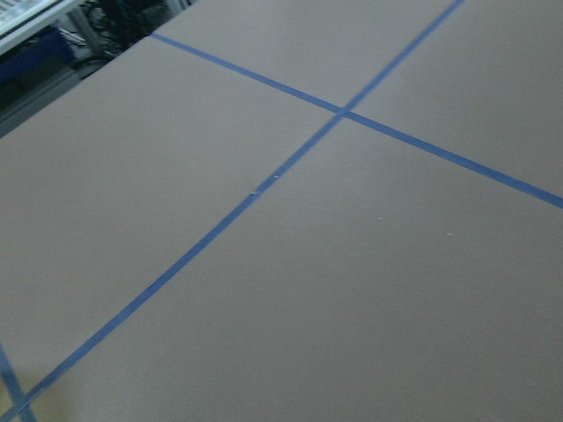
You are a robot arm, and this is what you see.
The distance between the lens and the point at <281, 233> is 37 centimeters.
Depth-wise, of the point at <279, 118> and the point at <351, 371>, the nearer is the point at <351, 371>.
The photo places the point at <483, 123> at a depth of 39 centimeters.
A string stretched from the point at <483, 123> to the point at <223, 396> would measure 33 centimeters.
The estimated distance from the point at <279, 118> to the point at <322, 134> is 6 centimeters.
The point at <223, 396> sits 30 centimeters from the camera.
